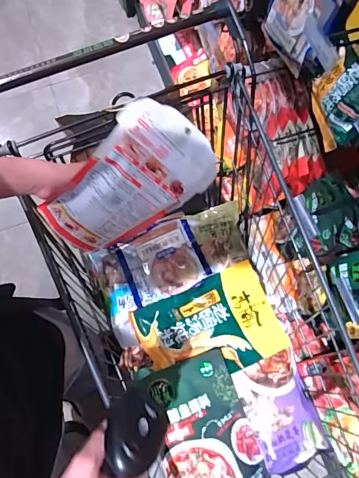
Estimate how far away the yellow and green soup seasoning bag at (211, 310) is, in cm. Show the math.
Opposite edges: (139, 351), (264, 291)
Actual size ≈ 29.4 cm
Size in the image = sqrt((264 - 139)^2 + (351 - 291)^2) = 139 px
Focal length ≈ 390 px
Distance = focal length * actual size / size in the image = 390 * 29.4 / 139 = 82.5 cm
